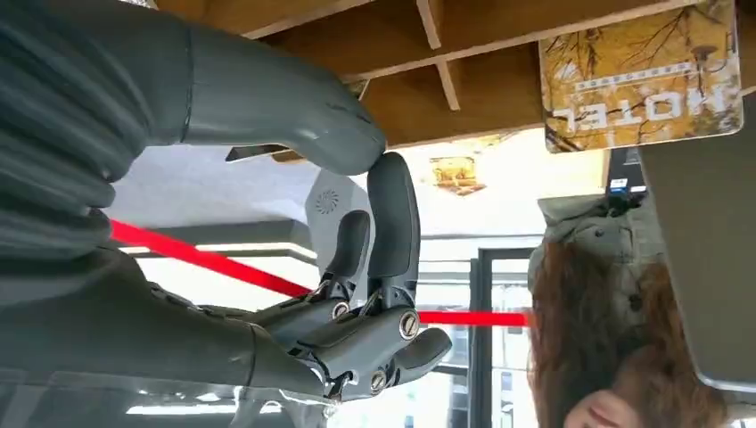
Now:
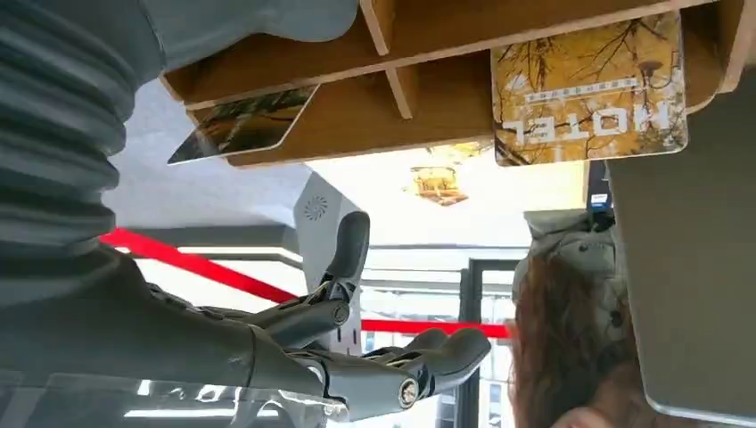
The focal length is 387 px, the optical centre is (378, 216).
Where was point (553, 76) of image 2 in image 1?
[603, 63]
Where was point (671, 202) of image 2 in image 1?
[707, 184]
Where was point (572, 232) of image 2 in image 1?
[588, 217]
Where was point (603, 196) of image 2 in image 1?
[624, 181]
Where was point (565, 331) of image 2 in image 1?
[584, 316]
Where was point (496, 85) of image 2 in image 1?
[545, 74]
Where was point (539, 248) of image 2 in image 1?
[554, 235]
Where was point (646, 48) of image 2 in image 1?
[700, 33]
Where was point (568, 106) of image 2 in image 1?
[619, 92]
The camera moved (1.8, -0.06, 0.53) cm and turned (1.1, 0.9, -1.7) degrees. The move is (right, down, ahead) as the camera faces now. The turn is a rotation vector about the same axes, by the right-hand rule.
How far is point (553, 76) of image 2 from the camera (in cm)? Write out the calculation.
In image 1: (603, 63)
Lens distortion: small
With the camera's turn undone = (603, 63) rotated by (-1.1, -0.9, 1.7) degrees = (598, 79)
Disparity in x = 598 - 553 = 45 px
Pixels from centre = 598 - 378 = 220 px
Depth = (focal length * move right - pixels from centre * move ahead) / disparity = (387 * 1.8 - 220 * 0.53) / 45 = (696.6 - 116.6) / 45 = 580 / 45 = 12.9 cm
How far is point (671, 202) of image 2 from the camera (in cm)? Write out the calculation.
In image 1: (707, 184)
Lens distortion: small
With the camera's turn undone = (707, 184) rotated by (-1.1, -0.9, 1.7) degrees = (697, 201)
Disparity in x = 697 - 671 = 26 px
Pixels from centre = 697 - 378 = 319 px
Depth = (focal length * move right - pixels from centre * move ahead) / disparity = (387 * 1.8 - 319 * 0.53) / 26 = (696.6 - 169.07) / 26 = 527.53 / 26 = 20.3 cm
